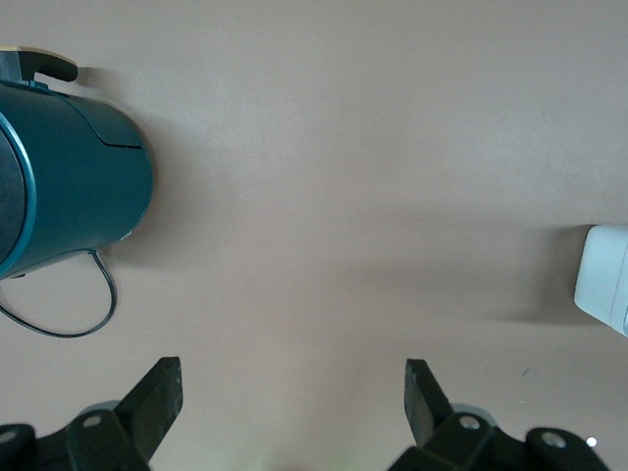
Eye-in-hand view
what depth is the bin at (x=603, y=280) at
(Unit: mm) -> 558
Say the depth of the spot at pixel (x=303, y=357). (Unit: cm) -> 65.3
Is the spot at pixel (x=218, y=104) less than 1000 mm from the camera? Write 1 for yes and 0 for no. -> 1
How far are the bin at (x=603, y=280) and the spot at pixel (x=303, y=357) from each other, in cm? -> 47.9
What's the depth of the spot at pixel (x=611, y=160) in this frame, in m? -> 0.584
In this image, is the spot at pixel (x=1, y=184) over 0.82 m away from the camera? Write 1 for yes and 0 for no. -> 0
